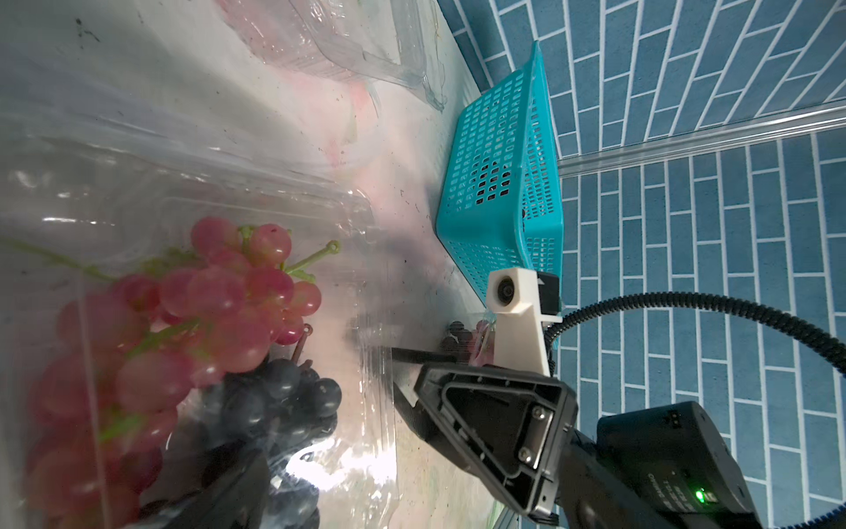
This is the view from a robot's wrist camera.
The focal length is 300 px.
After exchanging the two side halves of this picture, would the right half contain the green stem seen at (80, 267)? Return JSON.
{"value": "yes"}
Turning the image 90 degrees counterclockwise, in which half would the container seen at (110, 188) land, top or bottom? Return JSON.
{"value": "bottom"}
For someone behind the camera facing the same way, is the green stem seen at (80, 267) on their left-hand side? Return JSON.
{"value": "yes"}
